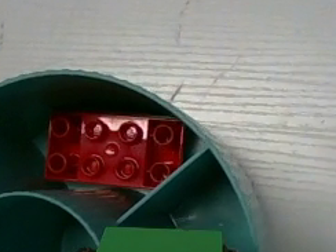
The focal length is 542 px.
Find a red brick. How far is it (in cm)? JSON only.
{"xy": [116, 150], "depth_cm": 23.9}
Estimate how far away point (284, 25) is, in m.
0.269
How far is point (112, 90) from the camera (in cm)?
20.7
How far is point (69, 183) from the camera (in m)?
0.253
